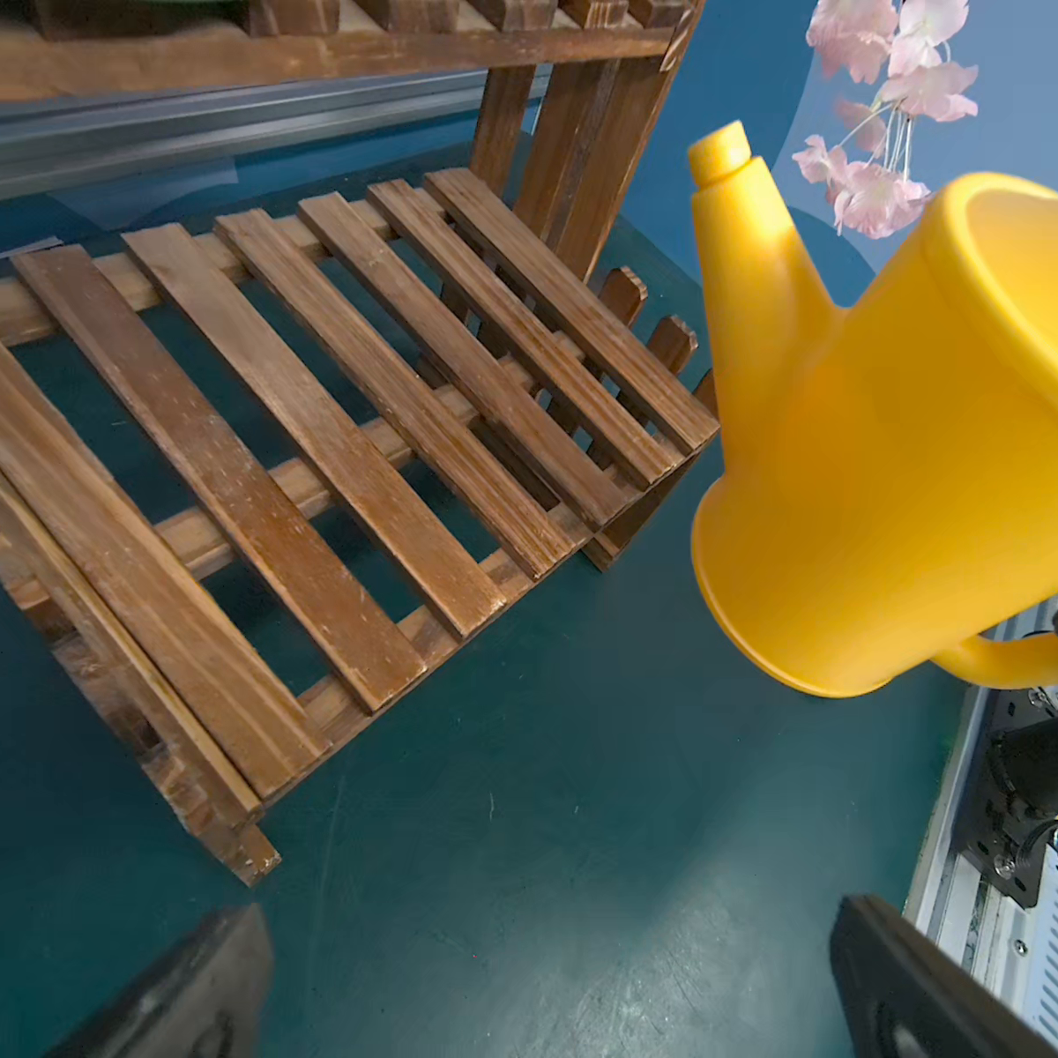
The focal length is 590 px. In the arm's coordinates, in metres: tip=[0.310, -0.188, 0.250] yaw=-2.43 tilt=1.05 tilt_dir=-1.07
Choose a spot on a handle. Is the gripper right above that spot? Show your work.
Handle: at (999, 663)
Spot straight below the gripper: (384, 928)
Gap right in the picture ≈ 0.175 m
Gap up in the picture ≈ 0.070 m
Picture right, in the arm's axes = (cos(yaw), sin(yaw)) = (cos(-2.43), sin(-2.43)) = (-0.757, -0.653)
Picture up, in the arm's axes = (-sin(yaw), cos(yaw)) = (0.653, -0.757)
Move = gap right × picture right + gap up × picture up = 0.175 × (-0.757, -0.653) + 0.070 × (0.653, -0.757) = (-0.087, -0.167) m
New position = tip + move = (0.310, -0.188) + (-0.087, -0.167) = (0.223, -0.355) m
Distance to move = √((-0.087)² + (-0.167)²) = 0.188 m
Lined up (within 0.02 m)? 0.188 ≥ 0.02, so no
